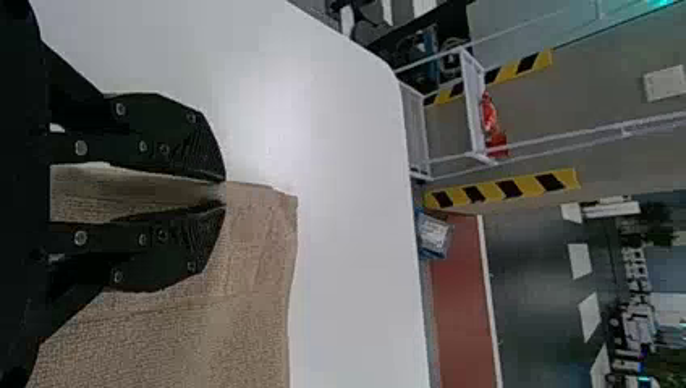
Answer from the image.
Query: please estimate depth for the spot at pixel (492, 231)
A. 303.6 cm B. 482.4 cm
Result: A
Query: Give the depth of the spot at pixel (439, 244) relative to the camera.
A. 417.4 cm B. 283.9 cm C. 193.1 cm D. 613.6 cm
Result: C
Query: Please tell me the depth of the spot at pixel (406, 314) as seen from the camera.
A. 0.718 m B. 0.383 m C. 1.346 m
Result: B
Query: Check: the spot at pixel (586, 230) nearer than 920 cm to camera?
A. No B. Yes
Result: B
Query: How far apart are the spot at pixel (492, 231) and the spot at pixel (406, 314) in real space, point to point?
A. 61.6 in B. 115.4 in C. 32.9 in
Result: B
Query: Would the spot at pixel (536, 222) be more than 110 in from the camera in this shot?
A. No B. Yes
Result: B
